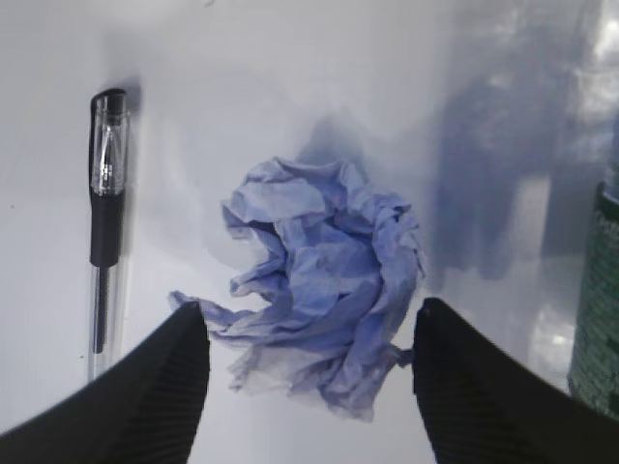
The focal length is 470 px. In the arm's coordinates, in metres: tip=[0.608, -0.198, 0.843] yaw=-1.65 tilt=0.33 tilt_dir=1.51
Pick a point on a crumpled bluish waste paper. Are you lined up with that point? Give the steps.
Crumpled bluish waste paper: pixel (324, 285)
Going straight down, the gripper lands at: (306, 313)
Gap right in the picture: about 0.004 m
Gap up in the picture: about 0.009 m
Picture right, in the arm's axes = (cos(yaw), sin(yaw)) = (cos(-1.65), sin(-1.65)) = (-0.079, -0.997)
Picture up, in the arm's axes = (-sin(yaw), cos(yaw)) = (0.997, -0.079)
Move = gap right * picture right + gap up * picture up = 0.004 * (-0.079, -0.997) + 0.009 * (0.997, -0.079) = (0.009, -0.005) m
New position = tip + move = (0.608, -0.198) + (0.009, -0.005) = (0.617, -0.203) m
Distance to move = sqrt(0.009^2 + (-0.005)^2) = 0.010 m
Lined up (within 0.02 m)? 0.010 < 0.02, so yes
